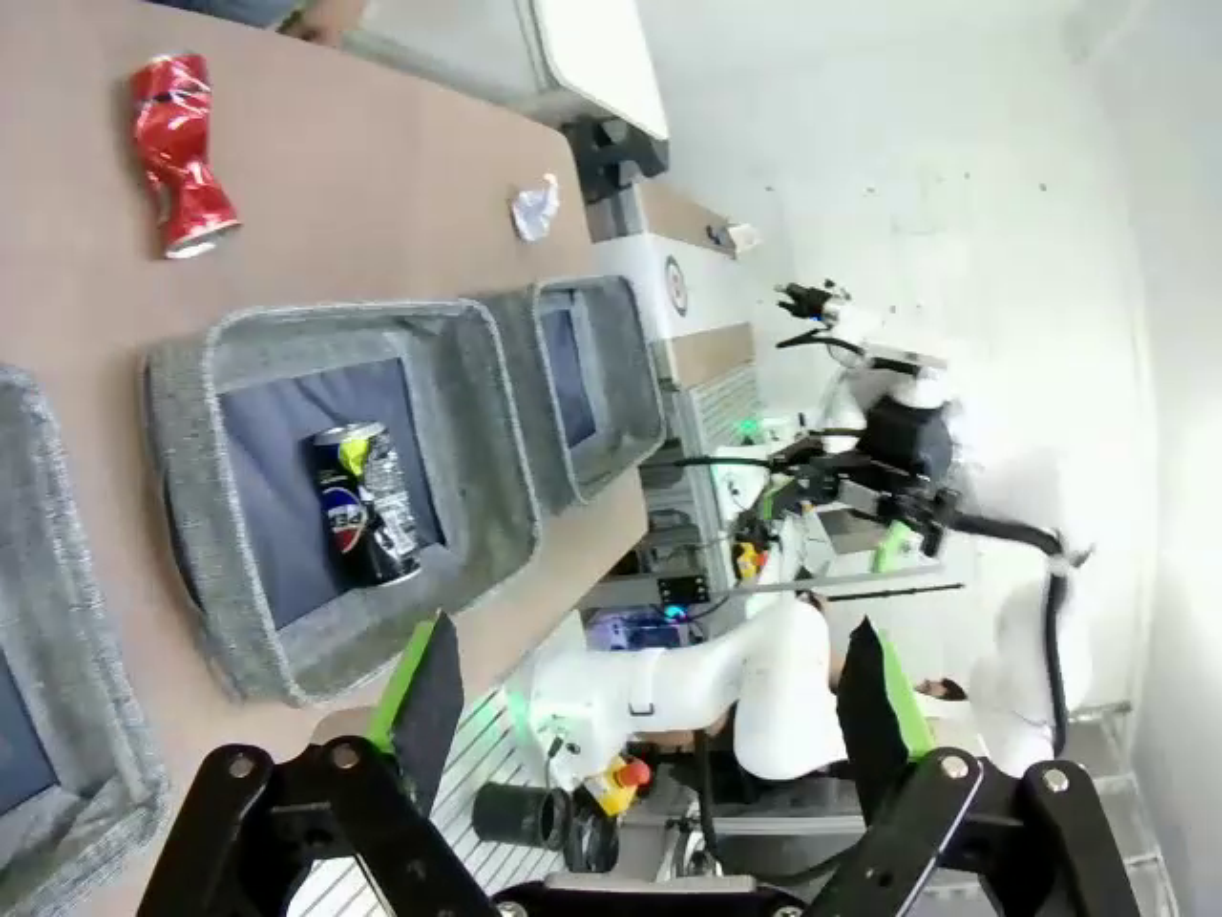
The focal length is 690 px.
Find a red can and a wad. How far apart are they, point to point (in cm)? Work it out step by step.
Red can: pixel (176, 130), depth ≈ 31.8 cm
Wad: pixel (533, 207), depth ≈ 75.7 cm
Offset across the image ≈ 19.3 cm
Depth offset = 75.7 - 31.8 = 43.9 cm
Straight-line distance = √(offset across the image² + depth offset²) = √(19.3² + 43.9²) = 48.0 cm
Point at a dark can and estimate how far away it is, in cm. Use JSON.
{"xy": [363, 501], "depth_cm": 44.9}
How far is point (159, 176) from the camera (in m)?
0.328
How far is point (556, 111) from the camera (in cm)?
119.9
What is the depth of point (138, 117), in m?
0.304
